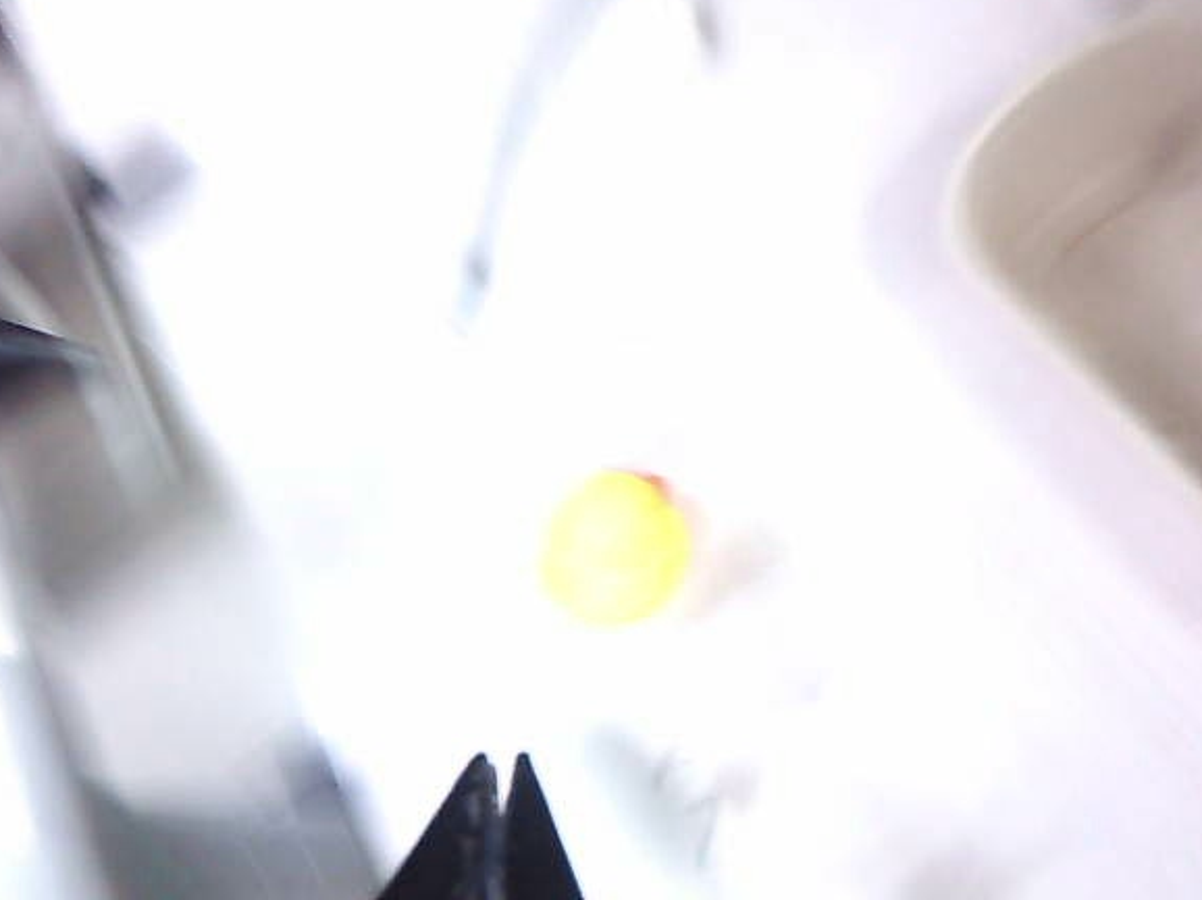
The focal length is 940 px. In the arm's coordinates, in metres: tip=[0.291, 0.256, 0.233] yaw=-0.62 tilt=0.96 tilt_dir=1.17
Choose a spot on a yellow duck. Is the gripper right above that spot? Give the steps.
Yellow duck: pixel (618, 549)
Spot straight below the gripper: (777, 772)
Offset right in the image ~ -0.043 m
Offset up in the image ~ 0.064 m
Image right, in the arm's axes = (cos(yaw), sin(yaw)) = (cos(-0.62), sin(-0.62)) = (0.814, -0.581)
Image up, in the arm's axes = (-sin(yaw), cos(yaw)) = (0.581, 0.814)
Move = offset right * image right + offset up * image up = -0.043 * (0.814, -0.581) + 0.064 * (0.581, 0.814) = (0.002, 0.077) m
Goal = tip + move = (0.291, 0.256) + (0.002, 0.077) = (0.293, 0.333) m
Distance to move = sqrt(0.002**2 + 0.077**2) = 0.077 m
Lined up (within 0.02 m)? 0.077 >= 0.02, so no
